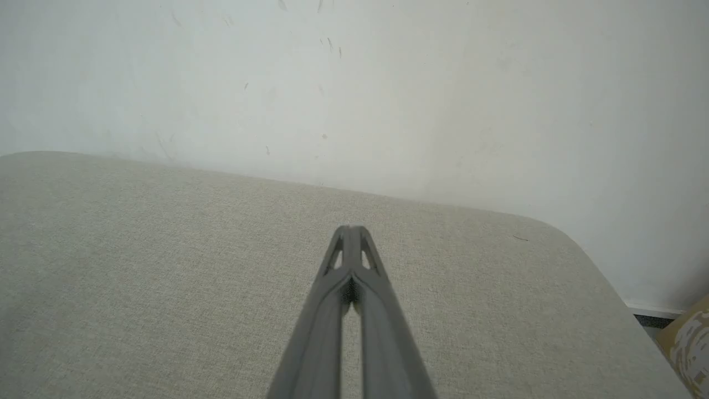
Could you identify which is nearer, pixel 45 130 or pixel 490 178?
pixel 490 178

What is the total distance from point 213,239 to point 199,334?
119 mm

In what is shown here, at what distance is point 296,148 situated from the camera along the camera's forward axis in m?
0.577

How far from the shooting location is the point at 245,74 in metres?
0.506

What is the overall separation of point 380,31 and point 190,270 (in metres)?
0.426

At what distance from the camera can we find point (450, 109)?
0.478 m

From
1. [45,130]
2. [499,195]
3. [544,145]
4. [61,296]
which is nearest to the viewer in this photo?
[61,296]

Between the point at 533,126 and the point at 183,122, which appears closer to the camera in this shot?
the point at 533,126

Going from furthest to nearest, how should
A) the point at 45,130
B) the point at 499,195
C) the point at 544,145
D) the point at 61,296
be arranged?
1. the point at 45,130
2. the point at 499,195
3. the point at 544,145
4. the point at 61,296

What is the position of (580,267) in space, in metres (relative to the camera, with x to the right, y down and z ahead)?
(0.307, 0.094, 0.359)

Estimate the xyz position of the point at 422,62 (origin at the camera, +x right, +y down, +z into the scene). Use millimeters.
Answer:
(115, -223, 445)

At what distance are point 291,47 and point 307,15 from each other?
5.8cm

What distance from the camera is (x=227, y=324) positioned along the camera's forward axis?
23.4 cm

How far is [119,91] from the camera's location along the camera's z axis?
573 millimetres

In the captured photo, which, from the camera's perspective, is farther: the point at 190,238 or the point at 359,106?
the point at 359,106

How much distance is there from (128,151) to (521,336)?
0.856m

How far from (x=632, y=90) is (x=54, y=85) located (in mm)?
1143

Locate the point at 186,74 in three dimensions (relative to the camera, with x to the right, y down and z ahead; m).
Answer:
(-0.323, -0.242, 0.527)

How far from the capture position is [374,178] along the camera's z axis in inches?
22.99

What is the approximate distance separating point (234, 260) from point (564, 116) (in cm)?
55.1

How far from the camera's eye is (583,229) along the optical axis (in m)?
0.566

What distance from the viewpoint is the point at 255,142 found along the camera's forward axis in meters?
0.585

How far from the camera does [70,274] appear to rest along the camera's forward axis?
0.260 m
